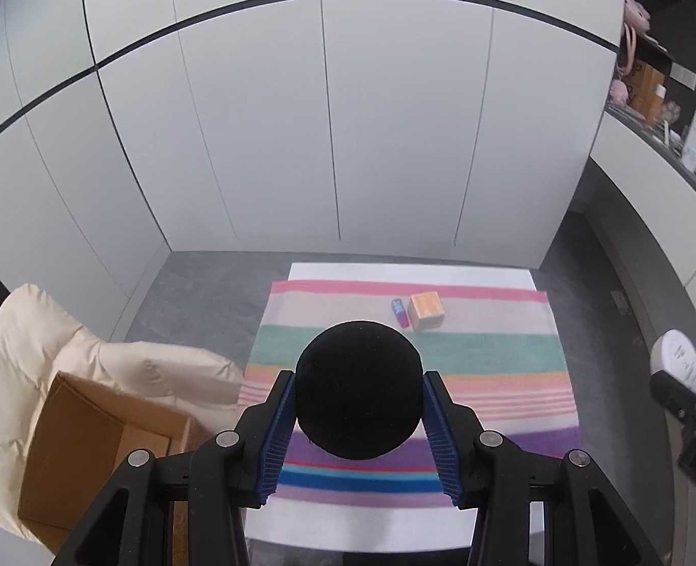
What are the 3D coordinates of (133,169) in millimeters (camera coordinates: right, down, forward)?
(-941, -514, 1075)

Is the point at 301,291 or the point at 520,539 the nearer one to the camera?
the point at 520,539

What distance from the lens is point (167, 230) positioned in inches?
53.06

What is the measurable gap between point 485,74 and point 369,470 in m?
1.008

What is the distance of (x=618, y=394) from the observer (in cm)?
81.4

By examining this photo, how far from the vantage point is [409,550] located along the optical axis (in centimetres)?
31.3

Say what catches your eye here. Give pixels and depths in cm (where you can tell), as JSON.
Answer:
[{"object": "white table", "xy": [359, 532], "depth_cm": 33.8}, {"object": "orange box", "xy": [426, 309], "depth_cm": 53.1}, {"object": "striped cloth", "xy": [486, 359], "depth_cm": 50.8}, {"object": "cream padded chair", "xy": [9, 364]}, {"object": "open cardboard box", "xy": [95, 451]}, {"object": "round black disc", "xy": [357, 387], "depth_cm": 10.8}]

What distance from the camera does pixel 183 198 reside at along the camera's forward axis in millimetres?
1188

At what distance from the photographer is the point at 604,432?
736 millimetres

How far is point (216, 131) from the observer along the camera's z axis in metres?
0.949

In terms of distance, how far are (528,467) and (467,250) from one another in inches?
50.35

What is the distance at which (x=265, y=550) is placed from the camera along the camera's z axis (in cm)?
61.0

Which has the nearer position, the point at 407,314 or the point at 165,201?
the point at 407,314

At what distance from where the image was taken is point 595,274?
121.2 centimetres

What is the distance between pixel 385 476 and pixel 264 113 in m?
1.032

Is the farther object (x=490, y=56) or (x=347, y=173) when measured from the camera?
(x=347, y=173)

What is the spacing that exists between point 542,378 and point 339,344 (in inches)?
20.60

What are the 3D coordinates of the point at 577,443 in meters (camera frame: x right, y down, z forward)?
(0.397, 0.272, 0.378)
